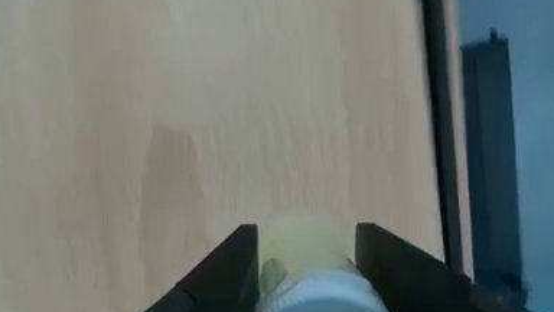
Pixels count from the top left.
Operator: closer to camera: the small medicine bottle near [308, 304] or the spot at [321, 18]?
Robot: the small medicine bottle near [308, 304]
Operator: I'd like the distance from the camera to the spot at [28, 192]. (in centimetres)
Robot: about 16.0 cm
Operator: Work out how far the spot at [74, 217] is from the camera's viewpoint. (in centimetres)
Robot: about 16.4 cm
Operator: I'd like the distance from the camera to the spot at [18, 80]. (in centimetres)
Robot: about 15.6 cm
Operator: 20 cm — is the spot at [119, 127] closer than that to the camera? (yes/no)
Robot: yes
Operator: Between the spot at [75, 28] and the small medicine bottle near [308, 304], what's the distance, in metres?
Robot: about 0.131 m
